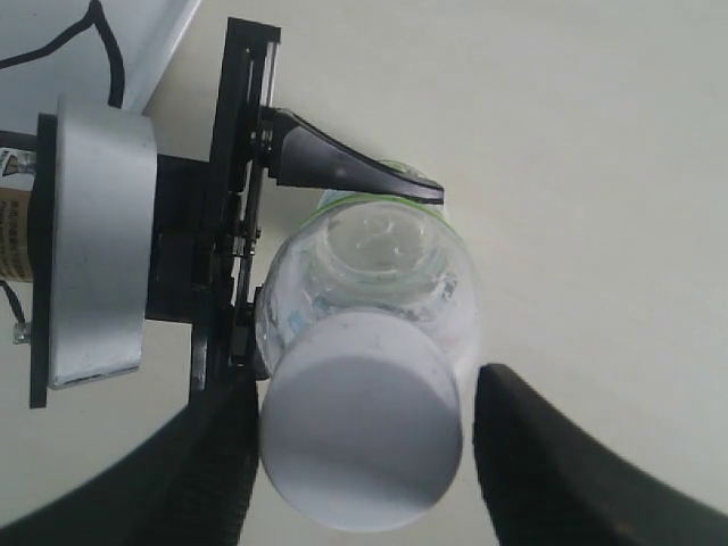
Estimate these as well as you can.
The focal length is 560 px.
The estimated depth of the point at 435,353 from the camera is 4in.
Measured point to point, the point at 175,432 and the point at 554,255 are 11in apart.
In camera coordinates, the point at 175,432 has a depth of 3in.
